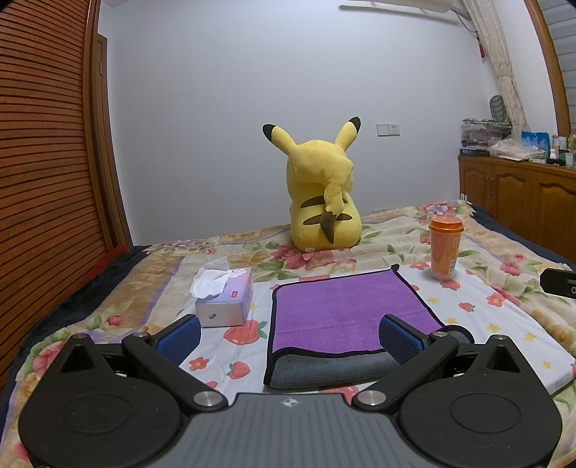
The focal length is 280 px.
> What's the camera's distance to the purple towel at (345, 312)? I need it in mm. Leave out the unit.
502
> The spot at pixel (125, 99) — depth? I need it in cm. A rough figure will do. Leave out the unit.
164
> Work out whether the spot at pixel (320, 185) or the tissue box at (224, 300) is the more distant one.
spot at pixel (320, 185)
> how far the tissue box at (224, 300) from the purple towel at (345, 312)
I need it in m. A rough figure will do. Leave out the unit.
0.23
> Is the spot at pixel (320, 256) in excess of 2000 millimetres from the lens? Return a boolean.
False
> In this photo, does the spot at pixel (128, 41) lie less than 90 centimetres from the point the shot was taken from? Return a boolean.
False
